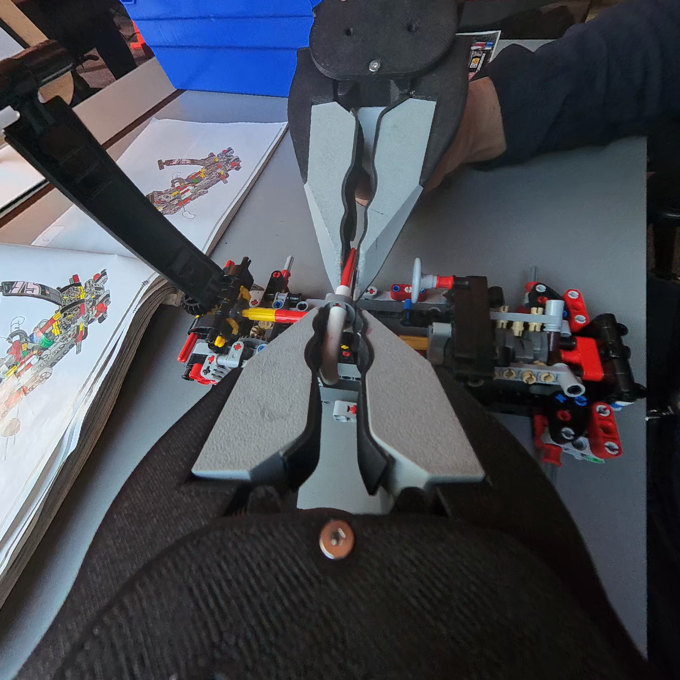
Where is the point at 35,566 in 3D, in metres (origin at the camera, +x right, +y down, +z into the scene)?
(-0.160, 0.119, 0.150)

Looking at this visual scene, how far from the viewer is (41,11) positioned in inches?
43.65

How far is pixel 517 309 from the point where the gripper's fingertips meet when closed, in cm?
12.4

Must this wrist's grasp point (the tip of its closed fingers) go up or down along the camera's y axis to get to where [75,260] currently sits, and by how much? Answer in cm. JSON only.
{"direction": "up", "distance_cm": 4.8}

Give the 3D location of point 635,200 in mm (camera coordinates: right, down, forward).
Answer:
(230, -108, 222)

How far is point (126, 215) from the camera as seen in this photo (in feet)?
0.376

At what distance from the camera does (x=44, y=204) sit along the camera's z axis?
32.6cm

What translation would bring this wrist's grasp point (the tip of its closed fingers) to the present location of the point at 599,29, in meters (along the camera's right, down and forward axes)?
(0.188, -0.210, 0.054)

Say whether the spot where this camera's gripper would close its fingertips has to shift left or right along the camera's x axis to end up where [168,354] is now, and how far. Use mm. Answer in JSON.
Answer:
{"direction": "left", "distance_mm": 123}

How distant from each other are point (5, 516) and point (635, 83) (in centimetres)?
49.1

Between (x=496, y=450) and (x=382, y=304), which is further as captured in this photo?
(x=382, y=304)

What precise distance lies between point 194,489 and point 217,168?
35.1 cm

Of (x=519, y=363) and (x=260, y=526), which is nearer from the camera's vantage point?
(x=260, y=526)

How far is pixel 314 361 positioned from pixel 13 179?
51.0 cm

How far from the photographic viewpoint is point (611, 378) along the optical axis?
13.1cm

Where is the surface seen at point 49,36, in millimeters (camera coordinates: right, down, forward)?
(-1187, -1242, 1167)

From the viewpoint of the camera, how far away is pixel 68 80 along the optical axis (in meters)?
0.327

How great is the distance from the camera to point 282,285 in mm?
190

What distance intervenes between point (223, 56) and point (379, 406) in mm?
507

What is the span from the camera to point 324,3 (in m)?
0.145

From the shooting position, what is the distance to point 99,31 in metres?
1.413

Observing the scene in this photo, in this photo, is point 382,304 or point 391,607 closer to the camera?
point 391,607

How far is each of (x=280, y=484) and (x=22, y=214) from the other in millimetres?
460

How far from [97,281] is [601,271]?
363mm

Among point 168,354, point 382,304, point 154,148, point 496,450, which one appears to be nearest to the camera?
point 496,450

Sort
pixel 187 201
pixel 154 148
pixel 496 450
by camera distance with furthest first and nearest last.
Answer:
pixel 154 148
pixel 187 201
pixel 496 450

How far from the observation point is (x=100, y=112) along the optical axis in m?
0.438
